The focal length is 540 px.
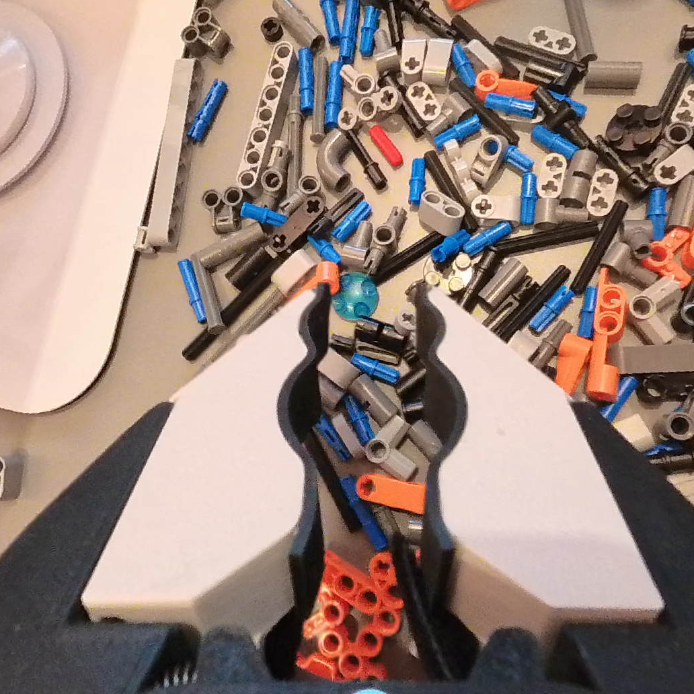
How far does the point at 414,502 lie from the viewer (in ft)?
0.518

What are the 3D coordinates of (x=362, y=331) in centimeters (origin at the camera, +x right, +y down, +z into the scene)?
(0.6, -0.4, 17.1)

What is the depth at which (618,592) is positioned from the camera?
6.2cm

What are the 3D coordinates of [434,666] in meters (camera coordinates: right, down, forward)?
(0.024, 0.085, 0.142)

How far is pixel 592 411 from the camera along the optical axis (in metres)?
0.090

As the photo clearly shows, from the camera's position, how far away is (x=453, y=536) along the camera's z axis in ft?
0.229

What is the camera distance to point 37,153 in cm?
21.0

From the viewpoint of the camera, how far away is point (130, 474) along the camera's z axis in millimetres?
82

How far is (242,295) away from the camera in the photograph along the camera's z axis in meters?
0.186

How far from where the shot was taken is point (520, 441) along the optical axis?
0.084 metres

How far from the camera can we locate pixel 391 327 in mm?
171
